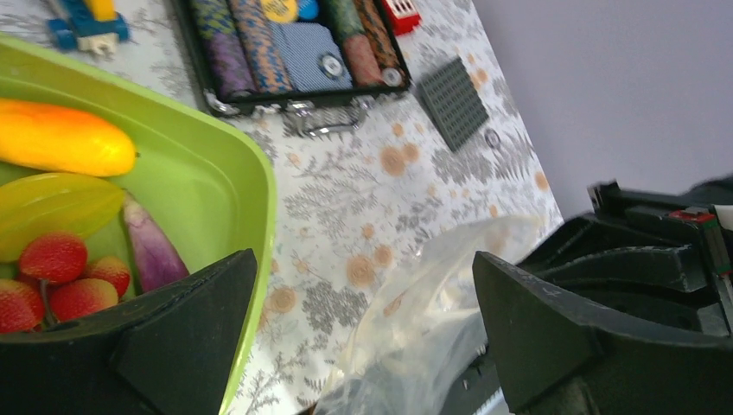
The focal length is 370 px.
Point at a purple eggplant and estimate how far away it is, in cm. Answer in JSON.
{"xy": [151, 251], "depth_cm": 31.9}
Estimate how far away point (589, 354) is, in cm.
7.1
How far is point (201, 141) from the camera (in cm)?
35.3
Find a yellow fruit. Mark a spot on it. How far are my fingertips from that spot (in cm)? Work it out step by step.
Where the fingertips would meet: at (362, 258), depth ≈ 14.9 cm
Yellow fruit: at (60, 138), depth ≈ 28.8 cm
Ahead = object depth - fingertip depth = 28.8 - 14.9 = 13.9 cm
Right of the fingertips ≈ -23.9 cm
Down from the fingertips ≈ -7.6 cm
Distance = √(ahead² + right² + down²) = √(13.9² + (-23.9)² + (-7.6)²) = 28.7 cm
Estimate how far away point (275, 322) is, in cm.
39.6
